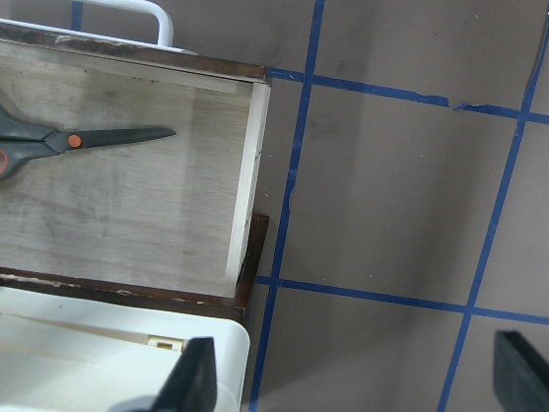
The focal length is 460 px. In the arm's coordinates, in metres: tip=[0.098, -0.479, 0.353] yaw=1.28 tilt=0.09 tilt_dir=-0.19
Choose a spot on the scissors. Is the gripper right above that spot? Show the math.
Scissors: pixel (25, 141)
Spot straight below the gripper: (326, 170)
Gap right in the image ≈ -0.242 m
Gap up in the image ≈ 0.051 m
Image right, in the arm's axes = (cos(yaw), sin(yaw)) = (cos(1.28), sin(1.28)) = (0.287, 0.958)
Image up, in the arm's axes = (-sin(yaw), cos(yaw)) = (-0.958, 0.287)
Move = gap right × image right + gap up × image up = -0.242 × (0.287, 0.958) + 0.051 × (-0.958, 0.287) = (-0.118, -0.217) m
Goal = tip + move = (0.098, -0.479) + (-0.118, -0.217) = (-0.020, -0.696) m
Length of the move = √((-0.118)² + (-0.217)²) = 0.247 m
Lined up (within 0.02 m)? 0.247 ≥ 0.02, so no
